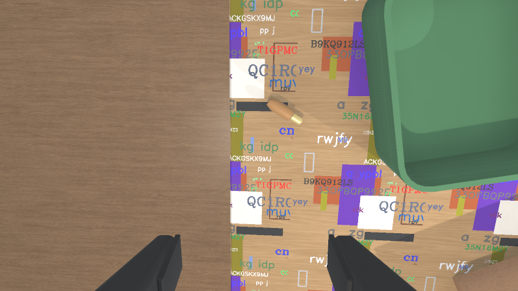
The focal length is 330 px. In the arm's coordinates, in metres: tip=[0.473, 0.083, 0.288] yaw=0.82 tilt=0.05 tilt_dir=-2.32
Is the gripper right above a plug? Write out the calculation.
Plug: at (283, 110)
Spot straight below the gripper: (265, 98)
Gap right in the picture ≈ 0.021 m
Gap up in the picture ≈ -0.012 m
Picture right, in the arm's axes = (cos(yaw), sin(yaw)) = (cos(0.82), sin(0.82)) = (0.682, 0.731)
Picture up, in the arm's axes = (-sin(yaw), cos(yaw)) = (-0.731, 0.682)
Move = gap right × picture right + gap up × picture up = 0.021 × (0.682, 0.731) + (-0.012) × (-0.731, 0.682) = (0.023, 0.007) m
New position = tip + move = (0.473, 0.083) + (0.023, 0.007) = (0.496, 0.090) m
Distance to move = √(0.023² + 0.007²) = 0.024 m
Lined up (within 0.02 m)? 0.024 ≥ 0.02, so no
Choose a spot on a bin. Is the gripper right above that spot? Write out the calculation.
Bin: at (444, 80)
Spot straight below the gripper: (265, 98)
Gap right in the picture ≈ 0.193 m
Gap up in the picture ≈ 0.017 m
Picture right, in the arm's axes = (cos(yaw), sin(yaw)) = (cos(0.82), sin(0.82)) = (0.682, 0.731)
Picture up, in the arm's axes = (-sin(yaw), cos(yaw)) = (-0.731, 0.682)
Move = gap right × picture right + gap up × picture up = 0.193 × (0.682, 0.731) + 0.017 × (-0.731, 0.682) = (0.119, 0.153) m
New position = tip + move = (0.473, 0.083) + (0.119, 0.153) = (0.592, 0.236) m
Distance to move = √(0.119² + 0.153²) = 0.194 m
Lined up (within 0.02 m)? 0.194 ≥ 0.02, so no
